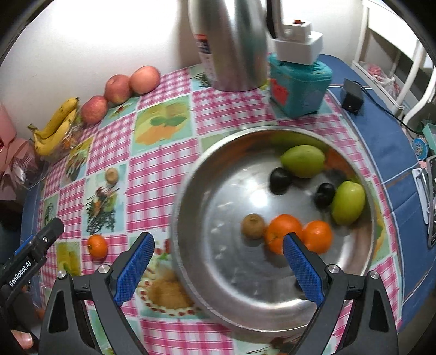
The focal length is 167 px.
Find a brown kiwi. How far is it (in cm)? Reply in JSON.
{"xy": [254, 226], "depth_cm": 16.5}
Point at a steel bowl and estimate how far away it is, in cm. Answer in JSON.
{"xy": [275, 308], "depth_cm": 14.3}
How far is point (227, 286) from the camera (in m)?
0.17
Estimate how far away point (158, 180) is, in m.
0.23
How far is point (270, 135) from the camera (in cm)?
19.6
